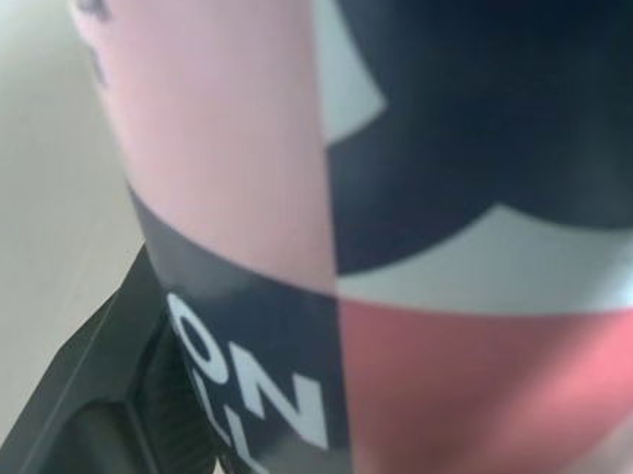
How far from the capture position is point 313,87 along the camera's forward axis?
0.039 meters

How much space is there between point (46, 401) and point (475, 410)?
0.042 meters

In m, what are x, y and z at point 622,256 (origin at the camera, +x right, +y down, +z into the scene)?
(0.024, 0.002, 0.043)

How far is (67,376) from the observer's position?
0.063m

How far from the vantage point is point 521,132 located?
3.7cm

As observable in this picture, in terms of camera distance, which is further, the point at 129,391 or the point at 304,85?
the point at 129,391

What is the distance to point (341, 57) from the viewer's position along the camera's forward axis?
0.037m

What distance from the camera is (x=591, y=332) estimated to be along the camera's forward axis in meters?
0.047

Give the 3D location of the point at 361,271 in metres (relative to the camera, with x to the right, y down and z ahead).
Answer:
(0.004, 0.003, 0.047)

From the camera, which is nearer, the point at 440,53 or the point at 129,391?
the point at 440,53

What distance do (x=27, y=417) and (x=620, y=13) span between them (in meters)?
0.063

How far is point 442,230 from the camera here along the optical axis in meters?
0.042

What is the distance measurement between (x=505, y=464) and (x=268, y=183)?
36 millimetres

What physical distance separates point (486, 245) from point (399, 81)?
1.4 cm

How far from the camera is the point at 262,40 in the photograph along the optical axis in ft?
0.128

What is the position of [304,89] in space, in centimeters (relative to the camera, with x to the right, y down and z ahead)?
(-0.1, -1.0, 4.0)

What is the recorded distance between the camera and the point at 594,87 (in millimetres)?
35

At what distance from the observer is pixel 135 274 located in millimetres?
74

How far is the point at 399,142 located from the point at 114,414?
4.2 cm
